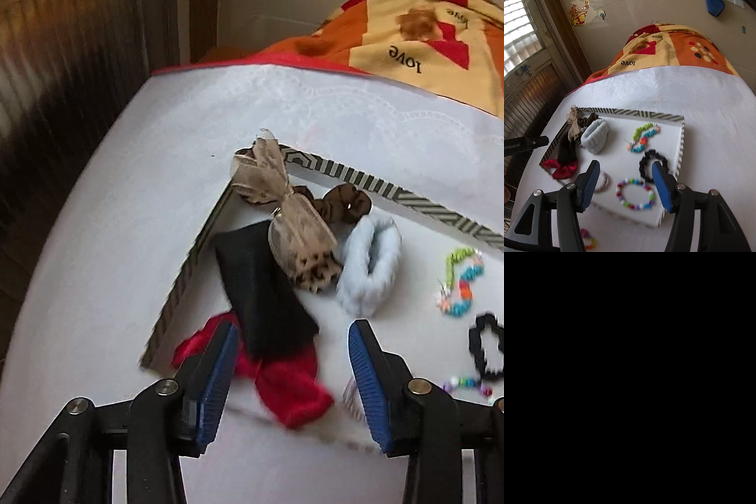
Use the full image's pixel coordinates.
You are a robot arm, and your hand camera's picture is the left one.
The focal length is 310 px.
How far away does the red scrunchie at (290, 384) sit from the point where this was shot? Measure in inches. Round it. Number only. 8
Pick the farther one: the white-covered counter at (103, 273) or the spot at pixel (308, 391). white-covered counter at (103, 273)
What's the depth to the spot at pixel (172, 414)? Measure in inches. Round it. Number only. 3
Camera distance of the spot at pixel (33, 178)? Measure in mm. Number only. 321
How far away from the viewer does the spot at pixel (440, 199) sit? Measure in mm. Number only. 292
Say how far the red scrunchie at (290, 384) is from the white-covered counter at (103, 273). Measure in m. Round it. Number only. 0.18
